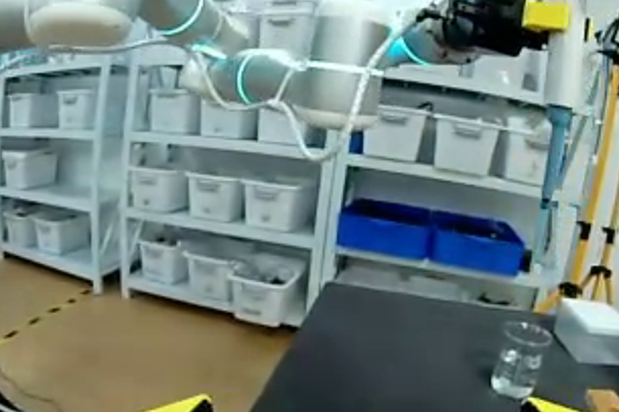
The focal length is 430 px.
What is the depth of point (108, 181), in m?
2.538
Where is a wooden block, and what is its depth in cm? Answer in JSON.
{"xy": [601, 402], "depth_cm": 34.8}
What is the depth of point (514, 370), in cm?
49.5
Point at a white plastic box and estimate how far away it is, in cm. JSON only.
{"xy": [394, 139], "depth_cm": 181.9}
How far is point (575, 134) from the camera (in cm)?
204.5
